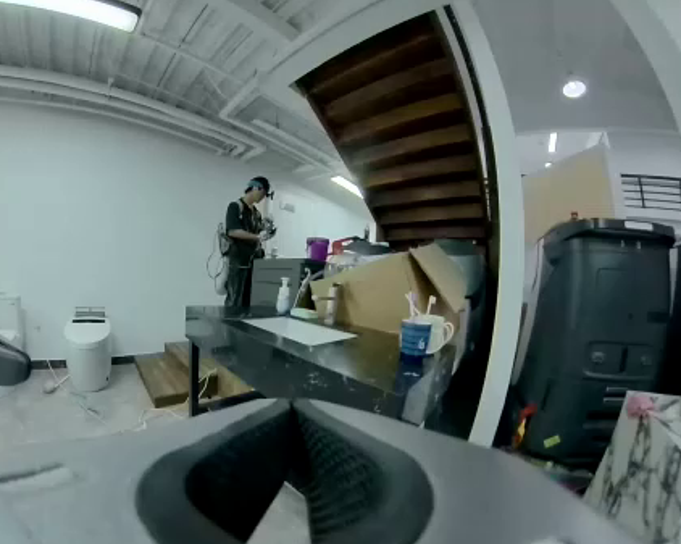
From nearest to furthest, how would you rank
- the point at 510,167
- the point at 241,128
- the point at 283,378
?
1. the point at 283,378
2. the point at 510,167
3. the point at 241,128

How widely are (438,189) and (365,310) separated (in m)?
1.893

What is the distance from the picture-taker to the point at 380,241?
3.076 m

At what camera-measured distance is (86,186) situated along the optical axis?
1.445m

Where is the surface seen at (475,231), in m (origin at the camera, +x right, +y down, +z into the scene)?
(1.456, -0.432, 2.523)

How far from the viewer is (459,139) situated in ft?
6.005

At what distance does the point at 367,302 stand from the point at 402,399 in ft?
1.975

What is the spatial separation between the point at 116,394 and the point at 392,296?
210.7 centimetres

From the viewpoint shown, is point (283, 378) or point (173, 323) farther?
point (173, 323)

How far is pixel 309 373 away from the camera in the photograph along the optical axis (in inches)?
19.41

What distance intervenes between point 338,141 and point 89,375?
2970 mm

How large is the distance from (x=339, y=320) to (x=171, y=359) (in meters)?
1.948

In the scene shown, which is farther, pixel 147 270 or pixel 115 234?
pixel 147 270

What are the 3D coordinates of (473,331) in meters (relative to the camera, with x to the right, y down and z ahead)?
(0.951, 0.411, 1.643)

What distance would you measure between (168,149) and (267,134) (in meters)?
1.102

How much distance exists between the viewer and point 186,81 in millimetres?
1701

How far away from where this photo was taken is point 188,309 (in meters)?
0.944

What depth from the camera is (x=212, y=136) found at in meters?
2.216

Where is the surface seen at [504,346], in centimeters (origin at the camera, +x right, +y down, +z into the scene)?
(63.8, 27.5, 85.6)

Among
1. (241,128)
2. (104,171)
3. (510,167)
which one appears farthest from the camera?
(241,128)

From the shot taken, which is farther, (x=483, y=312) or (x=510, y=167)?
(x=483, y=312)

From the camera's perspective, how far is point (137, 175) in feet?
6.028

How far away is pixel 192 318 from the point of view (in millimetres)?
909
